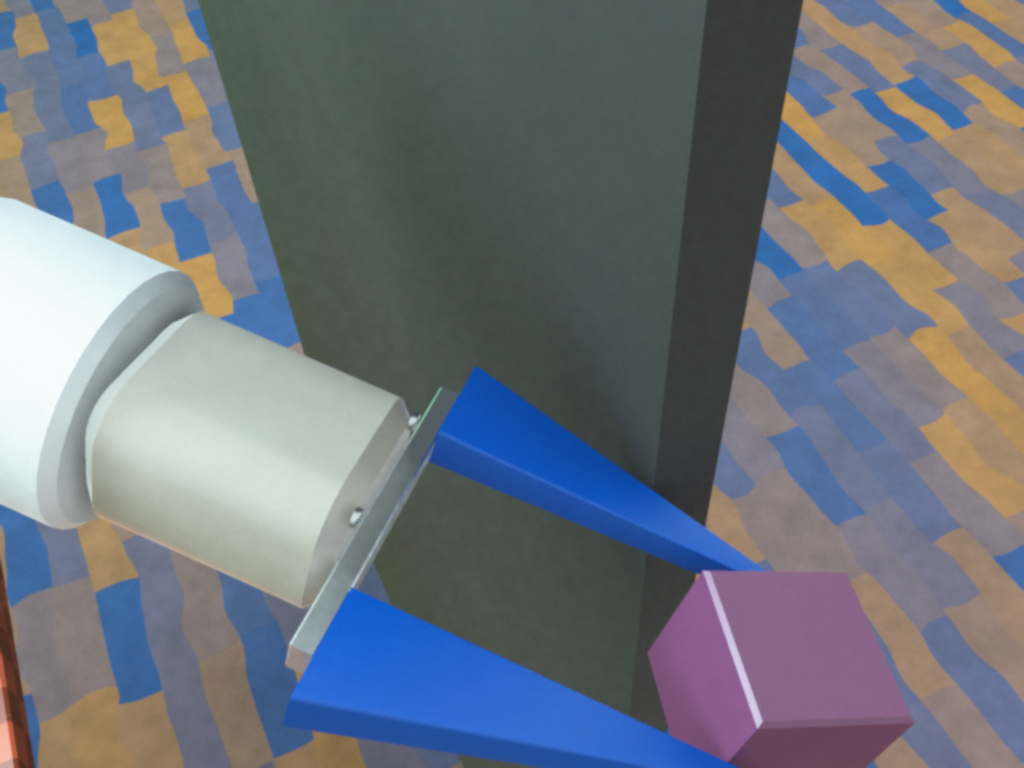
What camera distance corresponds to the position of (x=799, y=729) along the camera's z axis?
0.22 metres

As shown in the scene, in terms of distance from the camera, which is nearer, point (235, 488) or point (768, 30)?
point (768, 30)

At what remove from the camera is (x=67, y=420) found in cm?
22.2

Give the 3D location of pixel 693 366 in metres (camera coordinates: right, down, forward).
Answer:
(0.043, -0.004, 0.242)

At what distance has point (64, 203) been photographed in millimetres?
2119

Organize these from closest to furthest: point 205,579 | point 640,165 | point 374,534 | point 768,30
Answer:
point 768,30, point 640,165, point 374,534, point 205,579

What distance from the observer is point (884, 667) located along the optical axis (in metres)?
0.23

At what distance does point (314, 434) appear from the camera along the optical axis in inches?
9.21

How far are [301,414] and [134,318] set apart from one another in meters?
0.04

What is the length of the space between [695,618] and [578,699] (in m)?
0.04

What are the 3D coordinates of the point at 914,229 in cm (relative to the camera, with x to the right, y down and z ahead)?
(76.7, -29.5, 195.5)

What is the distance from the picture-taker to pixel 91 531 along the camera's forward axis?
159.8 cm

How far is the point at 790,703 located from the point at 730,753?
0.02 m

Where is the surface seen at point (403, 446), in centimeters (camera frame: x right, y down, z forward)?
(-2.7, 1.6, 25.9)

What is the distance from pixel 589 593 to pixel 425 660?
17.1cm

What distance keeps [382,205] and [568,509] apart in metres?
0.25

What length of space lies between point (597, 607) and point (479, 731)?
0.17m

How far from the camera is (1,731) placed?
579 millimetres

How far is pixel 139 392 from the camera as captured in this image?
229 mm

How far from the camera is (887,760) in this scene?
51.93 inches

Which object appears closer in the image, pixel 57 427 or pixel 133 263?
pixel 57 427

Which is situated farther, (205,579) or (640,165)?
(205,579)

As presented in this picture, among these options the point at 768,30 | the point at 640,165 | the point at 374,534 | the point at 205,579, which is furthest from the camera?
the point at 205,579
